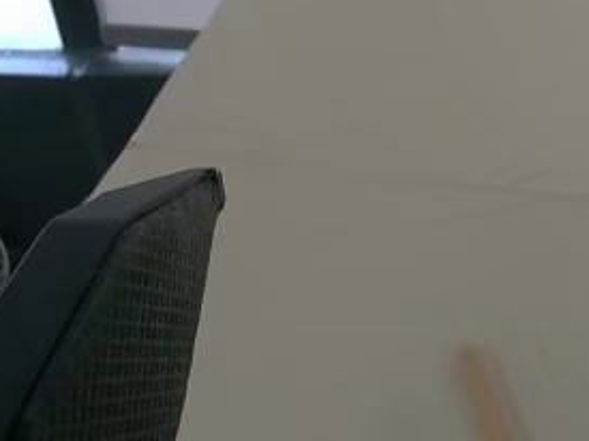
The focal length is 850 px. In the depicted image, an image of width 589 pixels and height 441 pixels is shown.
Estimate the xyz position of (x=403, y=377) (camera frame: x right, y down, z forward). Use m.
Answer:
(0.038, 0.053, 0.293)

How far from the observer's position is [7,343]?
0.222 ft

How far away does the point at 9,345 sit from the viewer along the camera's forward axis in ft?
0.22

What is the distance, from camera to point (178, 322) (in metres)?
0.09

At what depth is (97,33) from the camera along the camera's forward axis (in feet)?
3.42

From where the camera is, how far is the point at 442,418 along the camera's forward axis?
280 mm

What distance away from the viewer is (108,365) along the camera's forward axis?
74 millimetres

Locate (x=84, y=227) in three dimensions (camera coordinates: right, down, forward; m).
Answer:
(-0.018, 0.000, 0.080)

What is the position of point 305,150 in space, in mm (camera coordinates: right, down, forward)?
(6, -33, 403)

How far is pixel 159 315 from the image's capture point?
0.09 metres

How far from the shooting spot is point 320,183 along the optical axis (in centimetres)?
38.3

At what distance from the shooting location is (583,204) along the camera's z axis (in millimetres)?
354

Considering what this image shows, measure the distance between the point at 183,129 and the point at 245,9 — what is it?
0.409 ft
